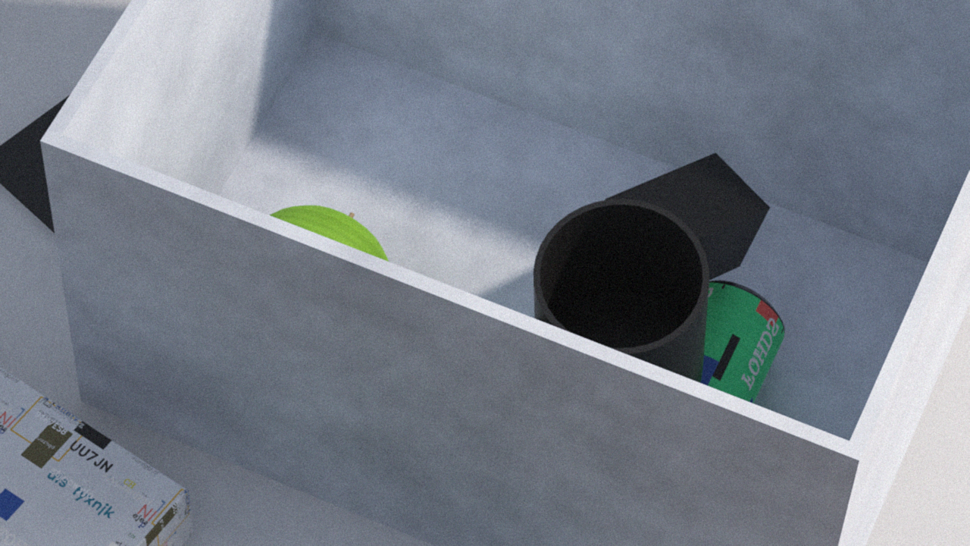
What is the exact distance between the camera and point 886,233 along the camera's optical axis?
161.3cm

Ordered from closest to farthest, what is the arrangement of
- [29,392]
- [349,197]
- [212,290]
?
[212,290], [29,392], [349,197]

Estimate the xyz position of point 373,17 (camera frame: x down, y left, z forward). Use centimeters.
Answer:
(-13.3, 5.8, 165.4)

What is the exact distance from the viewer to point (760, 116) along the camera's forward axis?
1.580 m

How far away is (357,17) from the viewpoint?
5.449 feet

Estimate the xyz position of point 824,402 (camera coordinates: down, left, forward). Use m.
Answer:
(0.064, -0.168, 1.570)

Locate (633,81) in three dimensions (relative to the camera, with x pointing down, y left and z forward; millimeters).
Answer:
(-97, -75, 1602)

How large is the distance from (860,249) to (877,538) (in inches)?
6.53

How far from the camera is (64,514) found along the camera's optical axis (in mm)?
1479

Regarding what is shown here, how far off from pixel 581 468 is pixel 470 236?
0.802ft

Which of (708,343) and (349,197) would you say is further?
(349,197)

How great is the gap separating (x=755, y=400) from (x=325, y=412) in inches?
9.18

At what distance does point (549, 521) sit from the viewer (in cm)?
145.5

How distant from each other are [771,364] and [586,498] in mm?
168

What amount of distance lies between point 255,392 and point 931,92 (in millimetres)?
351

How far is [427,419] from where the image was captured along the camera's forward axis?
1.429 meters

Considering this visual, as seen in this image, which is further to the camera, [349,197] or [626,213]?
[349,197]

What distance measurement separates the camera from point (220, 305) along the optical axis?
56.17 inches

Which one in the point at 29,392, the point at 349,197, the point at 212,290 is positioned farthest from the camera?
the point at 349,197

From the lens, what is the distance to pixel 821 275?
1.611 metres

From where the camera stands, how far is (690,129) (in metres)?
1.614

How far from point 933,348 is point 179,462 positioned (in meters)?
0.368

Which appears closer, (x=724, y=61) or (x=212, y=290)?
(x=212, y=290)
